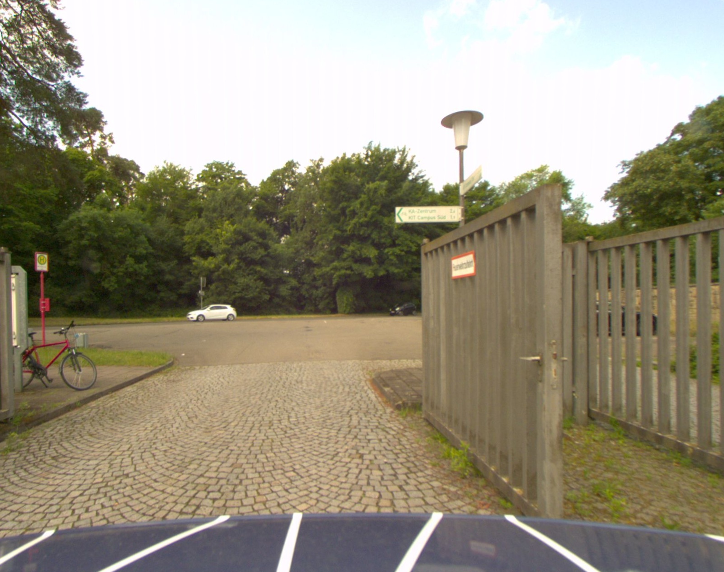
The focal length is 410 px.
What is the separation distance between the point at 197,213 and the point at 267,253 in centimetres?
1096

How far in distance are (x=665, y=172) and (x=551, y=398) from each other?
49.8 metres

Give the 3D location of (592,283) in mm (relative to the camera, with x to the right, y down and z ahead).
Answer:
(2647, -12, 5383)

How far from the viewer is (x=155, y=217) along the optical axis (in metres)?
47.8

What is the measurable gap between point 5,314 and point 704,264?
24.4 ft

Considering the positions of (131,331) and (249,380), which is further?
(131,331)

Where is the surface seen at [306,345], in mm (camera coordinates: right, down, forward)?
(-2252, 2310, 16003)

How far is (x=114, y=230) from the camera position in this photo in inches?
1401

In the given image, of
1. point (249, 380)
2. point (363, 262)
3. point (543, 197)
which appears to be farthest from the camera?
point (543, 197)

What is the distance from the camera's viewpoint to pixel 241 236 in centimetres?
4438

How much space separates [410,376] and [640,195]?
42.9 m

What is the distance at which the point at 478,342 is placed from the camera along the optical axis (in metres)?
3.58

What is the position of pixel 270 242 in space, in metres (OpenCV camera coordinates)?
(-10.74, -4.97, 46.91)

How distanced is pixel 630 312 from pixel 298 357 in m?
9.14

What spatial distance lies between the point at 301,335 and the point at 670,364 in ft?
54.5

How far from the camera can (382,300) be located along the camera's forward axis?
164 ft

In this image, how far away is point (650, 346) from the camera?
467cm

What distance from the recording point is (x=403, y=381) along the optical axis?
316 inches

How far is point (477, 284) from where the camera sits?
3600 mm

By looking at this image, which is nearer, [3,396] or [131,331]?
[3,396]

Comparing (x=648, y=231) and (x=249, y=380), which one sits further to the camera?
(x=648, y=231)

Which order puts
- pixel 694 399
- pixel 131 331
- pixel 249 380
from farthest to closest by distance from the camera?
pixel 131 331 → pixel 249 380 → pixel 694 399

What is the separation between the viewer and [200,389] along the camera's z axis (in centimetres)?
817
